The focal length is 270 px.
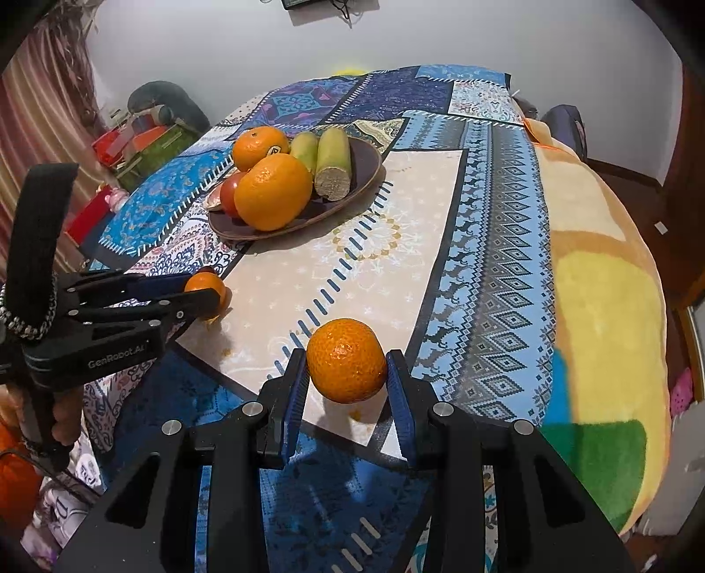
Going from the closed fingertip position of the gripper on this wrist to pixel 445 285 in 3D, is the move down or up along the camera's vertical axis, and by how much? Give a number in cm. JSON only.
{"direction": "up", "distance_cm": 4.1}

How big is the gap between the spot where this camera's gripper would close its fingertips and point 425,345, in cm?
4.9

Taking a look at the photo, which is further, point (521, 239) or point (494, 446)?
point (521, 239)

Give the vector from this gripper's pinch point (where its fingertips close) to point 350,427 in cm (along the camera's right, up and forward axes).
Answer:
(0.2, -3.4, 0.1)

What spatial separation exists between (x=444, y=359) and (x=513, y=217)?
0.136 metres

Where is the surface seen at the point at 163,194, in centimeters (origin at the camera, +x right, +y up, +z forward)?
(-28.6, 15.4, 34.2)

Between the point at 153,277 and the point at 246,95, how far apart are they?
147.9 centimetres

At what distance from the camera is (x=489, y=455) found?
61 mm

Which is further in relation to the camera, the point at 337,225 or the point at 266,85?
the point at 266,85

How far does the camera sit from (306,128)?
1.342 feet

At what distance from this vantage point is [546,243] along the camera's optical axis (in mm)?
165

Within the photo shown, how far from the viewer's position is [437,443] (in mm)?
67

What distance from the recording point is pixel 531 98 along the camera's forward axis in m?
0.821

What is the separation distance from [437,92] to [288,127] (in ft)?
0.903

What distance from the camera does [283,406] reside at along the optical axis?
0.261 ft

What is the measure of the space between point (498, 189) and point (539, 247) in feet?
0.230

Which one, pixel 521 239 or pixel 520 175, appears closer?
pixel 521 239

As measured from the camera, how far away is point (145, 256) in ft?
0.910

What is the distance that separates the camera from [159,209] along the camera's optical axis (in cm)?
33.6

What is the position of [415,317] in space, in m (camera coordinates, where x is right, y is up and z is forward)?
(0.043, -0.015, 0.161)

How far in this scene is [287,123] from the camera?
1.400 feet

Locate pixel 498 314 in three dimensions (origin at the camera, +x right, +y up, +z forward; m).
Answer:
(0.092, -0.013, 0.146)

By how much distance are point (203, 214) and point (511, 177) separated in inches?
13.40

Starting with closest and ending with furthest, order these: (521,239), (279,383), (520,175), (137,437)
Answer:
(279,383)
(137,437)
(521,239)
(520,175)

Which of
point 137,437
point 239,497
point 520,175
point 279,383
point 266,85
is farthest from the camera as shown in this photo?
point 266,85

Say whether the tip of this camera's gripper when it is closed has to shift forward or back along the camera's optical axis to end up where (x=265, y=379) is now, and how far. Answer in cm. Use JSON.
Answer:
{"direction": "forward", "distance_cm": 2.2}

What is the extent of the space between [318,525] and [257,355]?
107 millimetres
